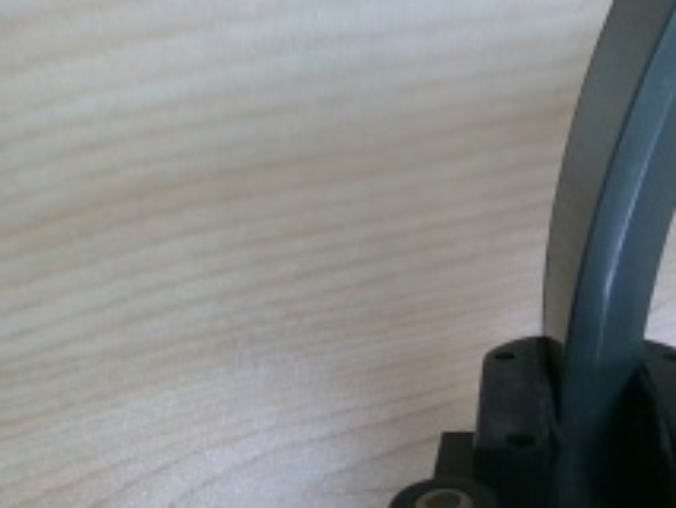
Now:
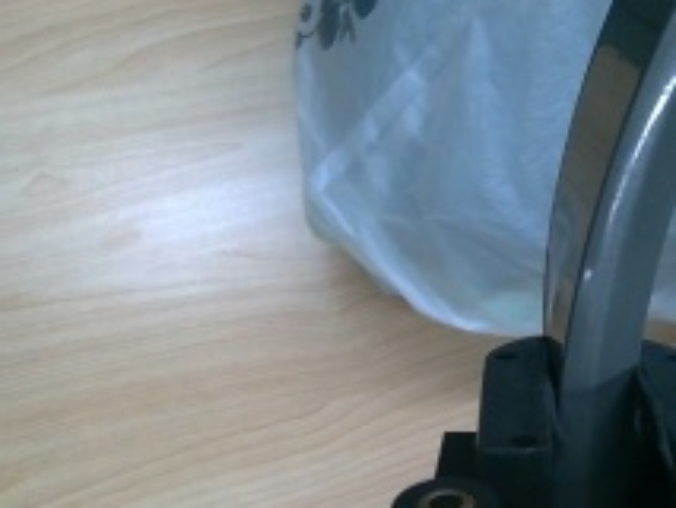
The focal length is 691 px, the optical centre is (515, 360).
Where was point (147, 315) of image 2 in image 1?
out of view
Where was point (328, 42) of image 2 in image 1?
out of view
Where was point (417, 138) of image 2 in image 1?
out of view
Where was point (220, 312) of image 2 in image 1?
out of view
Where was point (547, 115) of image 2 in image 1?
out of view
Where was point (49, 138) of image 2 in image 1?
out of view
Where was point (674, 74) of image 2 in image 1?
moved
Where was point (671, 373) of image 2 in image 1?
on the gripper
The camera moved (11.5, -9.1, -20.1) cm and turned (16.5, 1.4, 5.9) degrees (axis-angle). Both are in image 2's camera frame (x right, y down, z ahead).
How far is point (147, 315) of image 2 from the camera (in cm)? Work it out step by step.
Match in image 1: out of view, so can't triangulate
Depth ≈ 36.8 cm
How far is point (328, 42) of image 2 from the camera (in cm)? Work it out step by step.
Match in image 1: out of view, so can't triangulate
Depth ≈ 28.6 cm
